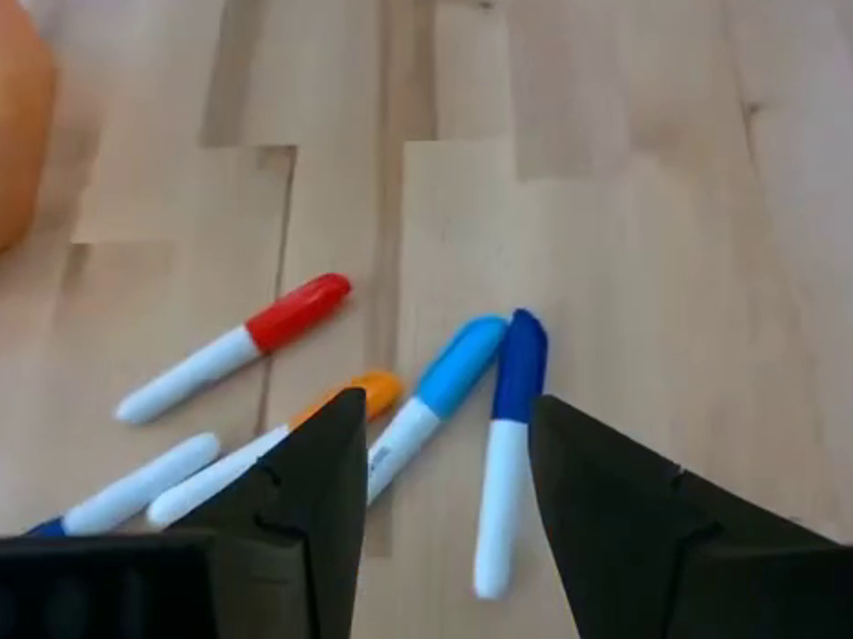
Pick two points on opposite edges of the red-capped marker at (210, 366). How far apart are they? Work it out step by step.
Actual size ≈ 8.8 cm
Edge pixels: (125, 420), (348, 280)
Apparent size = sqrt((348 - 125)^2 + (420 - 280)^2) = 263 px
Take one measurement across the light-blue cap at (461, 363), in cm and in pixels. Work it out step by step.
Actual size ≈ 3.8 cm
Edge pixels: (428, 407), (496, 317)
Apparent size = sqrt((496 - 428)^2 + (407 - 317)^2) = 113 px
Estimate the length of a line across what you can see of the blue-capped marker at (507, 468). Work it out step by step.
Actual size ≈ 8.6 cm
Edge pixels: (489, 597), (529, 314)
Apparent size = sqrt((529 - 489)^2 + (597 - 314)^2) = 286 px
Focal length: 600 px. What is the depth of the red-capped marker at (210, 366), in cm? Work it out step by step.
Distance from the camera = focal length * actual size / apparent size = 600 * 8.8 / 263 = 20.1 cm
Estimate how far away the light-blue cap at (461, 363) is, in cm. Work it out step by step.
Distance from the camera = focal length * actual size / apparent size = 600 * 3.8 / 113 = 20.2 cm
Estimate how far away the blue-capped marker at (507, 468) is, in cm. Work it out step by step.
Distance from the camera = focal length * actual size / apparent size = 600 * 8.6 / 286 = 18.0 cm
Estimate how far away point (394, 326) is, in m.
0.20
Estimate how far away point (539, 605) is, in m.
0.17
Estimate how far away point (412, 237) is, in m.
0.22
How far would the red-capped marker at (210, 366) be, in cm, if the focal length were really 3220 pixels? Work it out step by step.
Distance from the camera = focal length * actual size / apparent size = 3220 * 8.8 / 263 = 107.7 cm
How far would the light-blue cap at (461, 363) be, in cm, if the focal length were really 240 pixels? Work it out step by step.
Distance from the camera = focal length * actual size / apparent size = 240 * 3.8 / 113 = 8.1 cm
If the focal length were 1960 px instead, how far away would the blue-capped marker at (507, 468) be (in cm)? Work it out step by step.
Distance from the camera = focal length * actual size / apparent size = 1960 * 8.6 / 286 = 58.9 cm
